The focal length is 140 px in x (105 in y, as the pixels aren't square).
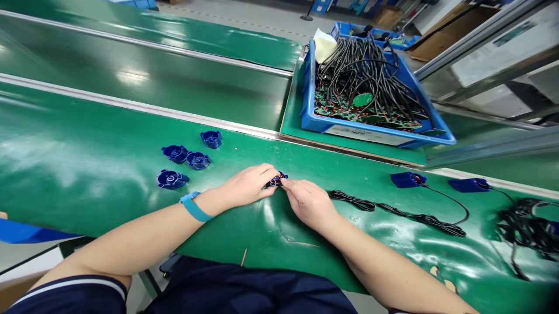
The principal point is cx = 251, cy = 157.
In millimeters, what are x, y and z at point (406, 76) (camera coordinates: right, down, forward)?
(525, -362, 464)

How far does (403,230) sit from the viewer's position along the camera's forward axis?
1.114ft

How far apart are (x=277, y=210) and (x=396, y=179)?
1.235 ft

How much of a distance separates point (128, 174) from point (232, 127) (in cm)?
31.2

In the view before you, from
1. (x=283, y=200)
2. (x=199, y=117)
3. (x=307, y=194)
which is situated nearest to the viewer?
(x=307, y=194)

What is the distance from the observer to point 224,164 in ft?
1.19

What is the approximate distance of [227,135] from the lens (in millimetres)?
405

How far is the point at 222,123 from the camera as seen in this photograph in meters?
0.42

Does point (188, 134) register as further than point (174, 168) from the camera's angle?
Yes

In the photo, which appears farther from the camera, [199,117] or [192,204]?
[199,117]

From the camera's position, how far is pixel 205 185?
33.7 cm

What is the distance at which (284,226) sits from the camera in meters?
0.30

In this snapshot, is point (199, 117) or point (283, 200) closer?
point (283, 200)

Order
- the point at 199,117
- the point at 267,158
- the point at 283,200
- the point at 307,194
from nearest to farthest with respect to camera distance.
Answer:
the point at 307,194 → the point at 283,200 → the point at 267,158 → the point at 199,117

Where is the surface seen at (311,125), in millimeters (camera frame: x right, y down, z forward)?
(156, -110, 358)

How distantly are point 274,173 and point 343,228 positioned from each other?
168 millimetres

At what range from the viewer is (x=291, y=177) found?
1.195ft

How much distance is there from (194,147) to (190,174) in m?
0.10

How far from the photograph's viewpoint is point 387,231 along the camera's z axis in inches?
12.98

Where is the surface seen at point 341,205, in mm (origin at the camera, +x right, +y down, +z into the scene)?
(219, 157, 336)

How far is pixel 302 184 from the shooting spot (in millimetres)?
267

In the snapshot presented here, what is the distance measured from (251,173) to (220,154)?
14.2cm

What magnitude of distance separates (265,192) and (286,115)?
31.0cm
